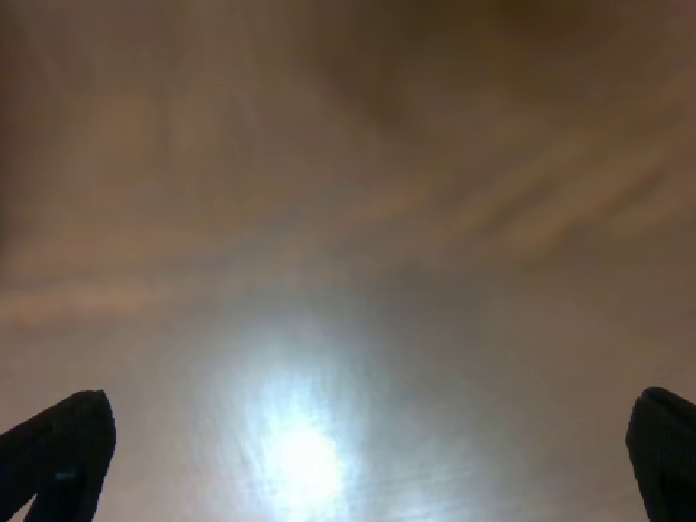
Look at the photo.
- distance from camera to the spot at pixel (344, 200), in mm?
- About 230 millimetres
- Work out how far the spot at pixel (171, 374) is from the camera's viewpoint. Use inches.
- About 10 inches
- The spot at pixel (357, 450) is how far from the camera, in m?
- About 0.25 metres
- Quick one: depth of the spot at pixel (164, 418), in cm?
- About 26 centimetres
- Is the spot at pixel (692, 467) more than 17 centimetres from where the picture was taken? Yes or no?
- No
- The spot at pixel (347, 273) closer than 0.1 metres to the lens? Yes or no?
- No
